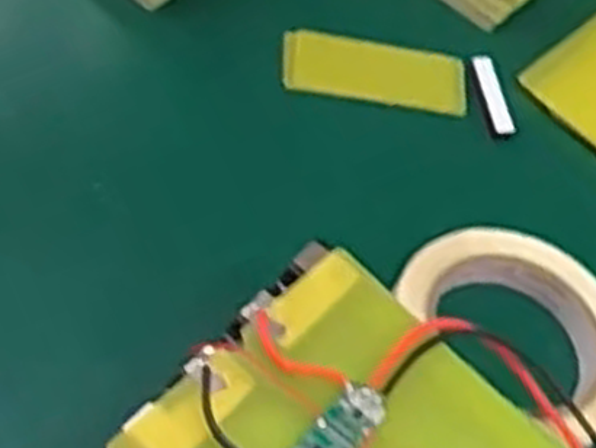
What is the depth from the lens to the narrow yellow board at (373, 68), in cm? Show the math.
Opposite edges: (281, 57), (465, 87)
Physical size across the line of sight ≈ 10.7 cm
Size in the image = sqrt((465 - 281)^2 + (87 - 57)^2) = 186 px
Focal length ≈ 1080 px
Distance from the camera = focal length * physical size / size in the image = 1080 * 10.7 / 186 = 62.1 cm
